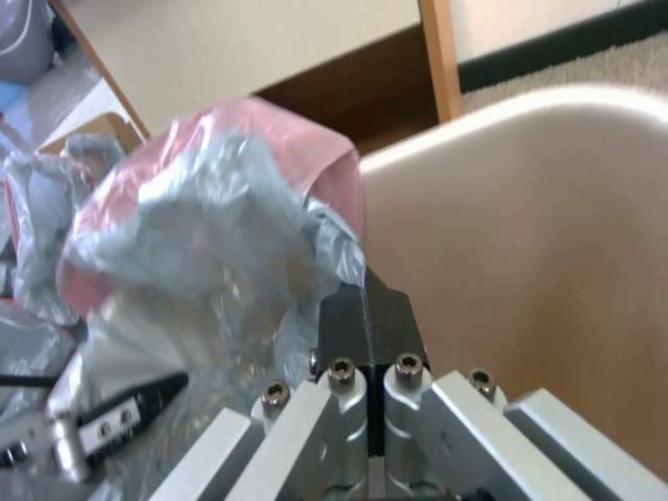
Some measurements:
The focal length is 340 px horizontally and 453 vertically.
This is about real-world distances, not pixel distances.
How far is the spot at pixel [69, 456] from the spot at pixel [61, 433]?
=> 9 mm.
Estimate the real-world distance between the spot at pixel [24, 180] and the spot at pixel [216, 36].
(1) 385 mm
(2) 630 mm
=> (2)
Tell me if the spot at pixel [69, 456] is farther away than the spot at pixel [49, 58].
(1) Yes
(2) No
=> (2)
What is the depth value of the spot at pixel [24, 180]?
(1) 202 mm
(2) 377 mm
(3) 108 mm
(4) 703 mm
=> (4)
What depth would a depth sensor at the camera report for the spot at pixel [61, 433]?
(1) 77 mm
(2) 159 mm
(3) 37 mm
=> (2)
